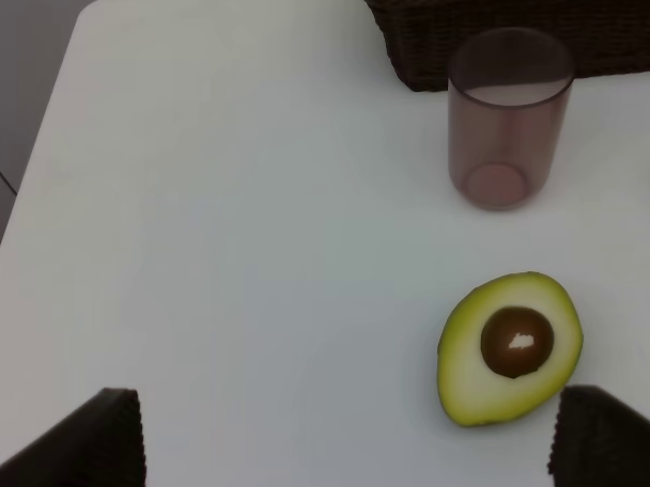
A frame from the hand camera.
Does the halved avocado near column 510, row 349 fall at a range of less than 10 cm from the camera?
Answer:
No.
is the worktop near column 219, row 204 behind the mauve cup near column 510, row 119 depth-wise
Answer:
Yes.
Which is at a greater distance from the camera, the spot at pixel column 373, row 234 or the spot at pixel column 479, row 136?
Answer:
The spot at pixel column 373, row 234.
